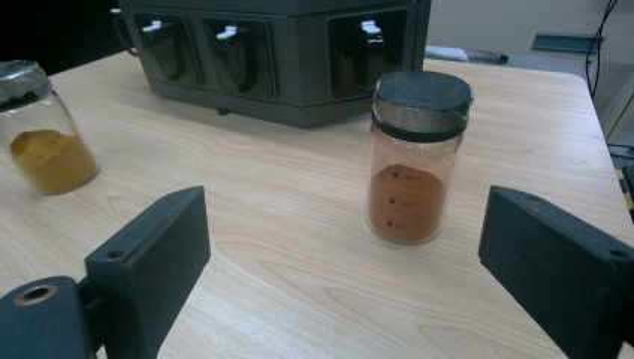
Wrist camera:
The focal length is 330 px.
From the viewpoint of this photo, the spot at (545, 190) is 27.6 cm away.
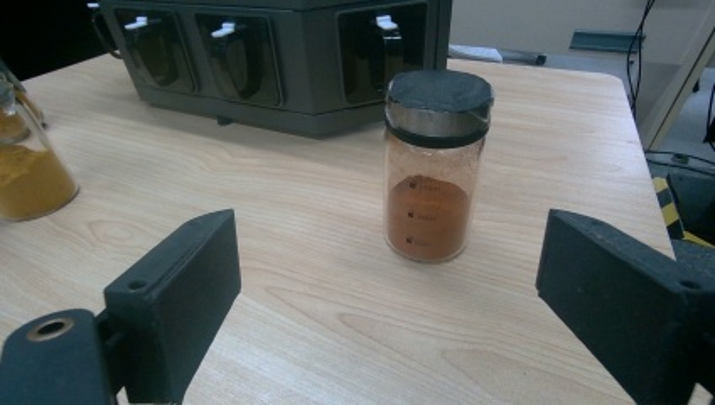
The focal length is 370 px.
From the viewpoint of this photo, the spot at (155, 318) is 6.0 cm away.
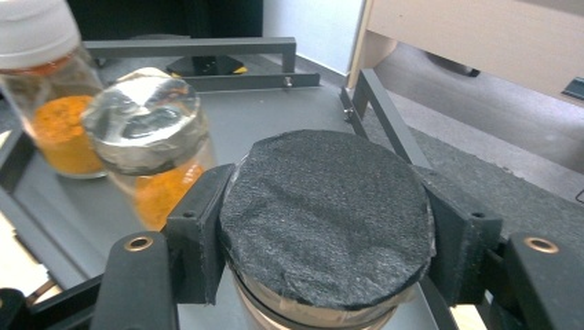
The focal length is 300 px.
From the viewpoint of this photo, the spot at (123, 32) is 145.9 cm away.
